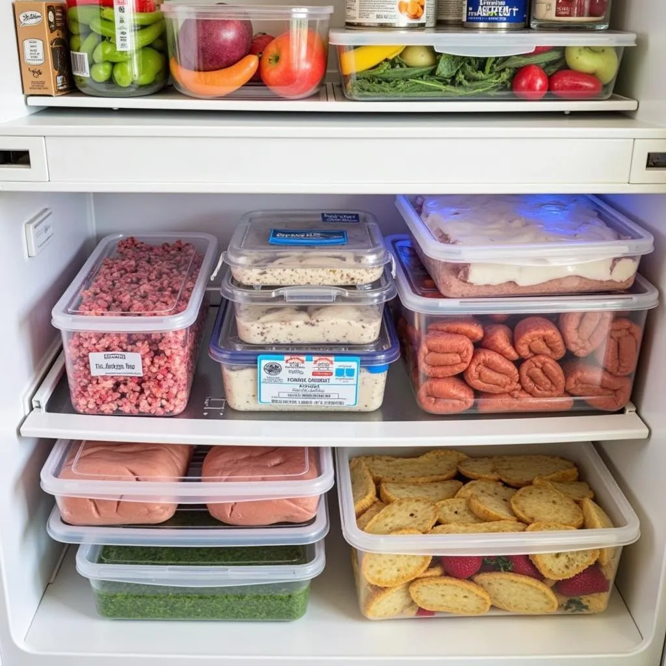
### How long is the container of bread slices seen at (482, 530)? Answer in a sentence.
Based on the photo, the length of the container of bread slices seen at (482, 530) is estimated at 28 centimeters.

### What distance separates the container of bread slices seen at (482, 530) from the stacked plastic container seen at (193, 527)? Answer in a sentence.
A straight line from the container of bread slices seen at (482, 530) to the stacked plastic container seen at (193, 527) would be 27 centimeters long.

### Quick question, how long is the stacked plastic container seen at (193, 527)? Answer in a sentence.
Physically, the stacked plastic container seen at (193, 527) is about 26 centimeters in length.

